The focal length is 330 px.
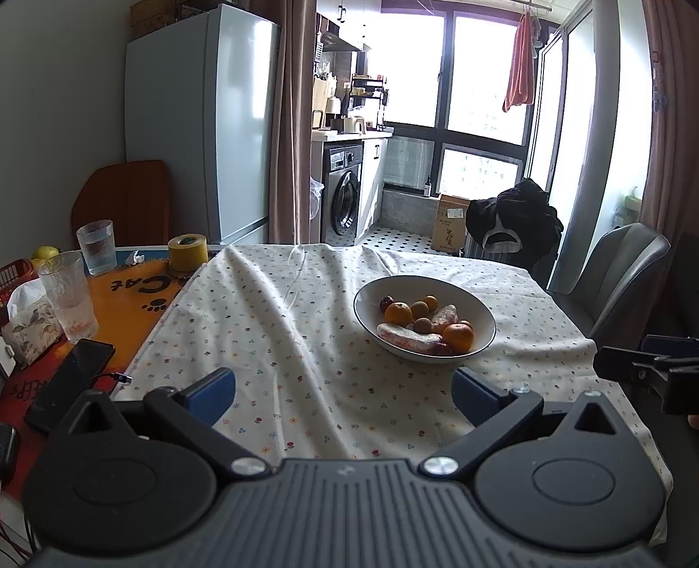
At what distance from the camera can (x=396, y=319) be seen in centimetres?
44.9

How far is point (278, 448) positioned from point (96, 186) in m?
1.240

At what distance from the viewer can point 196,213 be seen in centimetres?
106.5

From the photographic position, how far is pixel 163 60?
0.834m

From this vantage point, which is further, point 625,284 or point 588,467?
point 625,284

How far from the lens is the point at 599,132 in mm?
973

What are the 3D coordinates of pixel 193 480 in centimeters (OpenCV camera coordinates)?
(-3.0, 3.8, 5.0)

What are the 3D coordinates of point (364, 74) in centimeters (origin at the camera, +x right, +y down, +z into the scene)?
(14.4, -195.8, 261.3)

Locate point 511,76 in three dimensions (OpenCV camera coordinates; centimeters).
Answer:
(113.6, -145.9, 175.5)

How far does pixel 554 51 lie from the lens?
153.7 centimetres

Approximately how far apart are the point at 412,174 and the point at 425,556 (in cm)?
316.6

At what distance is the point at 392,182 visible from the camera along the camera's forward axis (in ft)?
9.994

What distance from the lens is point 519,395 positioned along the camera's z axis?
88mm

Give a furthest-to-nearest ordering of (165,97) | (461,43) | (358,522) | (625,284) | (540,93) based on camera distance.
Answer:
(461,43) → (540,93) → (165,97) → (625,284) → (358,522)

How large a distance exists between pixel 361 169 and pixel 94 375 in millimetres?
2207

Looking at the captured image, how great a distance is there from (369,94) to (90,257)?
8.921 feet

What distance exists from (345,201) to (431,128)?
126.3 centimetres

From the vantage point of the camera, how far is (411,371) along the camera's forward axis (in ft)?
1.285

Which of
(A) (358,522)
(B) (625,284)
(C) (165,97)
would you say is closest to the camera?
(A) (358,522)

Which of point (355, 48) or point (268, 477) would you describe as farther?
point (355, 48)

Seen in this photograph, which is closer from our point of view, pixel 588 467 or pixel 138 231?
pixel 588 467

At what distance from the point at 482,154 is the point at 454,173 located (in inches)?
12.87

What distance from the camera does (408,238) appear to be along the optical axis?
110.60 inches
